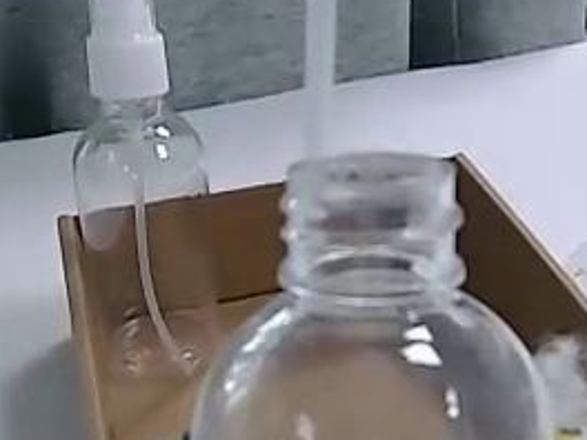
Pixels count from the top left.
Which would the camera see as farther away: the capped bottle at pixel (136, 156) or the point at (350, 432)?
capped bottle at pixel (136, 156)
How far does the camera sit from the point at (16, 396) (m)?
0.381
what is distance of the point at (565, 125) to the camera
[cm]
52.9
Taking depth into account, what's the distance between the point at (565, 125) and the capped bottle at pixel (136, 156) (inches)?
10.8
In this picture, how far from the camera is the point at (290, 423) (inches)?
4.2
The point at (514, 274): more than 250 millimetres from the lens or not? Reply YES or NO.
YES.
